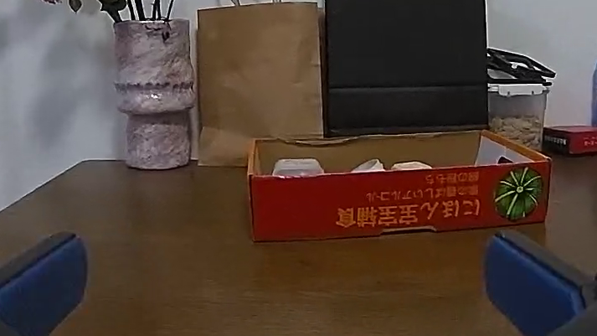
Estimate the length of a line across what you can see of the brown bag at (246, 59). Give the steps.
Physical size ≈ 20.7 cm
Edges: (197, 61), (320, 58)
Apparent size = √((320 - 197)² + (61 - 58)²) = 123 px
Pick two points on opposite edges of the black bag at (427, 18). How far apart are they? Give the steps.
Physical size ≈ 25.5 cm
Edges: (324, 20), (485, 18)
Apparent size = √((485 - 324)² + (20 - 18)²) = 161 px
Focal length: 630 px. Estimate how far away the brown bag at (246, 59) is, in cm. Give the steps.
Depth = focal length · physical size / apparent size = 630 · 20.7 / 123 = 106.0 cm
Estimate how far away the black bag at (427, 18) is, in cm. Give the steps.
Depth = focal length · physical size / apparent size = 630 · 25.5 / 161 = 99.8 cm
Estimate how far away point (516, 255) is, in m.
0.122
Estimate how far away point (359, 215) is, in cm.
63.0
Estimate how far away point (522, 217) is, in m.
0.640
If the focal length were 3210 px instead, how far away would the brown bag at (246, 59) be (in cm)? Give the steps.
Depth = focal length · physical size / apparent size = 3210 · 20.7 / 123 = 540.2 cm
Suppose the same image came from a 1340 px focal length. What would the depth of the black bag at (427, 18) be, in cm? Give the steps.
Depth = focal length · physical size / apparent size = 1340 · 25.5 / 161 = 212.2 cm
